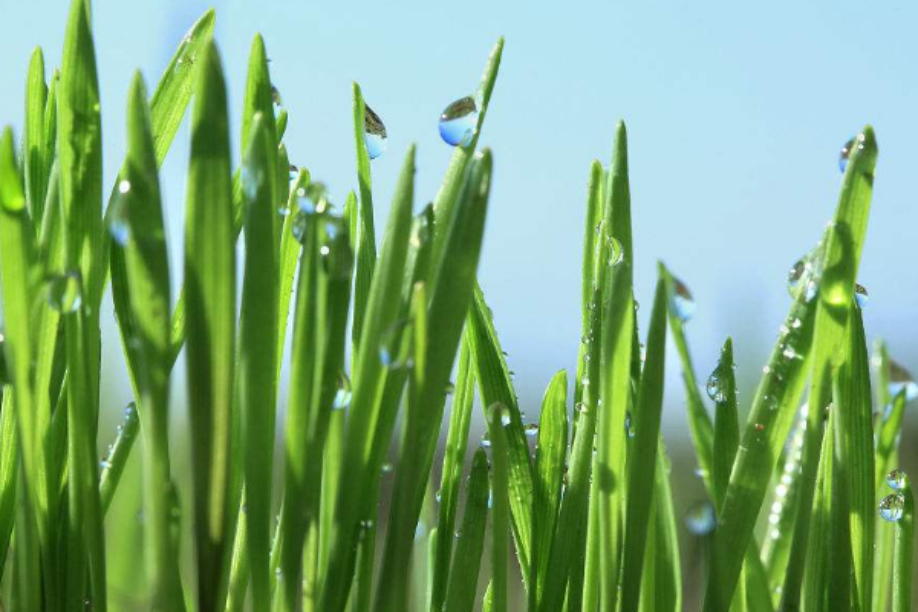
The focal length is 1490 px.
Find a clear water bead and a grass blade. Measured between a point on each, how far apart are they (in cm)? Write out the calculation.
Clear water bead: pixel (374, 133), depth: about 12.8 cm
Grass blade: pixel (548, 478), depth: about 11.7 cm
Gap in the image plane: about 3.2 cm
Depth gap = 12.8 - 11.7 = 1.1 cm
Straight-line distance = sqrt(gap in the image plane^2 + depth gap^2) = sqrt(3.2^2 + 1.1^2) = 3.4 cm
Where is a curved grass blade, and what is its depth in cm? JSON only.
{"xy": [514, 432], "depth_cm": 11.7}
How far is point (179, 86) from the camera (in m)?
0.120
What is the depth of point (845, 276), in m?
0.103
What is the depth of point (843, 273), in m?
0.103
